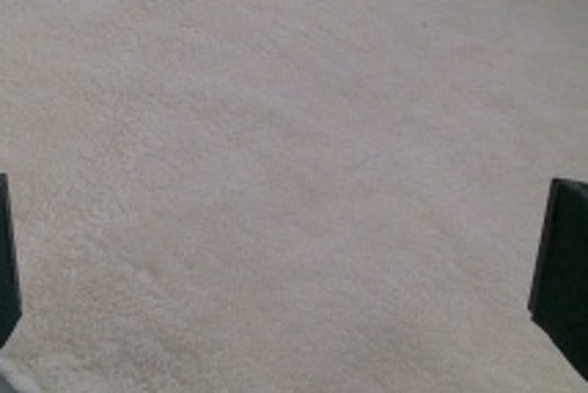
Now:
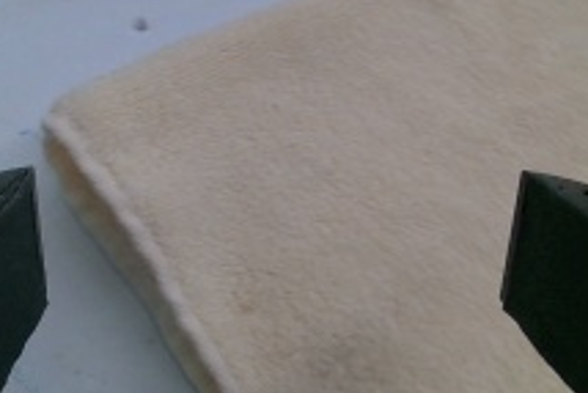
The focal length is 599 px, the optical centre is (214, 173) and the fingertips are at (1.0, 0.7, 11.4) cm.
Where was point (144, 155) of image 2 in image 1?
out of view
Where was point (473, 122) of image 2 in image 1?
[102, 13]
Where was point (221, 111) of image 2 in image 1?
out of view
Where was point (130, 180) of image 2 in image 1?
out of view
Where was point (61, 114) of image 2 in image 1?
out of view
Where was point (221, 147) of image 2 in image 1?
out of view
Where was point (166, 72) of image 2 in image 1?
out of view
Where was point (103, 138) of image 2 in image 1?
out of view
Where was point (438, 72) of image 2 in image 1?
out of view
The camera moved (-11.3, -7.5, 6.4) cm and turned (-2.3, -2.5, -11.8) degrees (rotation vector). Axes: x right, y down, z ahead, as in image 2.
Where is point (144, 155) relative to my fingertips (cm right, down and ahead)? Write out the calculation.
In image 1: out of view, so can't triangulate
Depth by eye ≈ 17.4 cm
Right of the camera = (x − centre x) × depth / focal length = (144 − 214) × 17.4 / 599 = -2.0 cm
Down from the camera = (y − centre y) × depth / focal length = (155 − 173) × 17.4 / 599 = -0.5 cm
From the fingertips = (right, down, depth) − fingertips = (-2.0, -0.5, 17.4) − (1.0, 0.7, 11.4) = (-3.0, -1.2, 6.0) cm
Between the fingers? no
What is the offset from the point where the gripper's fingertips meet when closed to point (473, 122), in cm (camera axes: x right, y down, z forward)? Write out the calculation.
In image 1: (102, 13)
Lens distortion: small
With the camera's turn undone = (102, 13) rotated by (2.3, 2.5, 11.8) degrees = (165, -29)
Parallax in x = 165 − 473 = -308 px
Pixels from centre = 165 − 214 = -49 px
Depth = (focal length × move right − pixels from centre × move ahead) / parallax = (599 × (-11.3) − (-49) × 6.4) / (-308) = (-6768.7 − (-313.6)) / (-308) = -6455.1 / (-308) = 21.0 cm
Right of the camera = (x − centre x) × depth / focal length = (473 − 214) × 21.0 / 599 = 9.1 cm
Down from the camera = (y − centre y) × depth / focal length = (122 − 173) × 21.0 / 599 = -1.8 cm
From the fingertips = (right, down, depth) − fingertips = (9.1, -1.8, 21.0) − (1.0, 0.7, 11.4) = (8.1, -2.5, 9.6) cm
Between the fingers? no
